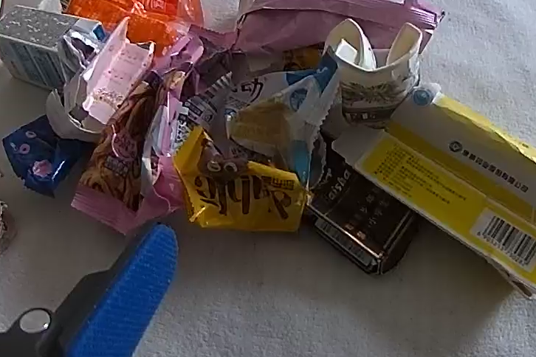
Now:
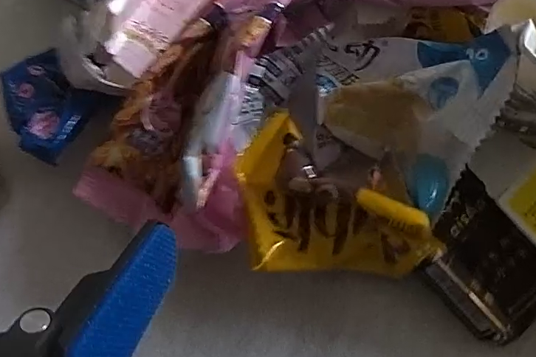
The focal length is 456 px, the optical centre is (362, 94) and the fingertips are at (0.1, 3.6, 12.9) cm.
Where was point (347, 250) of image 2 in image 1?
[253, 210]
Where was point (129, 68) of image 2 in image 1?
[99, 119]
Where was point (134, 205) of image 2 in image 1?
[113, 209]
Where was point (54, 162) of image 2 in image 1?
[52, 194]
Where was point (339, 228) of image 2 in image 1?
[244, 194]
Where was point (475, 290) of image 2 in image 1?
[350, 231]
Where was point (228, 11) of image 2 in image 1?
[159, 74]
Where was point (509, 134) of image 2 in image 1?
[357, 123]
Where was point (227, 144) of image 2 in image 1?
[167, 150]
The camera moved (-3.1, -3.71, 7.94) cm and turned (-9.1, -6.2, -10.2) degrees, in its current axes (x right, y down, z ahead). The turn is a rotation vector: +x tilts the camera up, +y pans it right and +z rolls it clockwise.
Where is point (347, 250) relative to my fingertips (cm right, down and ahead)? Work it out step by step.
Match in image 1: (253, 210)
Lens distortion: small
Without the rotation = (253, 210) rotated by (9.1, 6.2, 10.2) degrees = (294, 118)
Parallax in y = 118 - 250 = -132 px
Pixels from centre = 118 - 94 = 24 px
Depth = (focal length * move down - pixels from centre * move ahead) / parallax = (456 * (-3.71) - 24 * 7.94) / (-132) = (-1691.76 - 190.56) / (-132) = -1882.32 / (-132) = 14.3 cm
Right of the camera ≈ -0.5 cm
Down from the camera ≈ 5.1 cm
Offset = (right, down, depth) - fingertips = (-0.5, 5.1, 14.3) - (0.1, 3.6, 12.9) = (-0.6, 1.5, 1.4) cm
Between the fingers? maybe
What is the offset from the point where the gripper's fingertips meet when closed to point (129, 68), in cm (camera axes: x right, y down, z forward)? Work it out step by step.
Match in image 1: (99, 119)
Lens distortion: large, but it has little effect on this depth
Without the rotation = (99, 119) rotated by (9.1, 6.2, 10.2) degrees = (164, 6)
Parallax in y = 6 - 68 = -62 px
Pixels from centre = 6 - 94 = -88 px
Depth = (focal length * move down - pixels from centre * move ahead) / parallax = (456 * (-3.71) - (-88) * 7.94) / (-62) = (-1691.76 - (-698.72)) / (-62) = -993.04 / (-62) = 16.0 cm
Right of the camera ≈ -9.0 cm
Down from the camera ≈ -1.0 cm
Offset = (right, down, depth) - fingertips = (-9.0, -1.0, 16.0) - (0.1, 3.6, 12.9) = (-9.1, -4.6, 3.1) cm
Between the fingers? no
